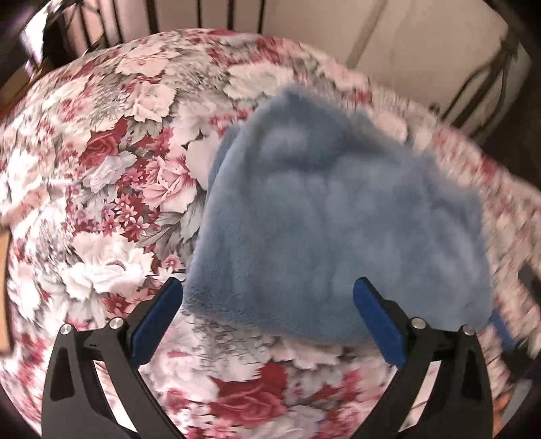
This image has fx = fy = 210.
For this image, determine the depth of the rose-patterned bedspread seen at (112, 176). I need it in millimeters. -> The depth is 191 mm.
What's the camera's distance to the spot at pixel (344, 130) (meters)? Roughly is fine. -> Estimated at 0.18 m.
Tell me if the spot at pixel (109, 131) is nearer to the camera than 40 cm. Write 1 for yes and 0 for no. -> 1
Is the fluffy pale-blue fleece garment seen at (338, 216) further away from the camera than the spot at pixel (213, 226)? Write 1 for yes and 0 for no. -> 1
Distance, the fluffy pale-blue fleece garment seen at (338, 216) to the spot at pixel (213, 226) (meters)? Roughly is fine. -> That's roughly 0.11 m.
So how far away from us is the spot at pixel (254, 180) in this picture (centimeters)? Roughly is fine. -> About 17 cm from the camera.
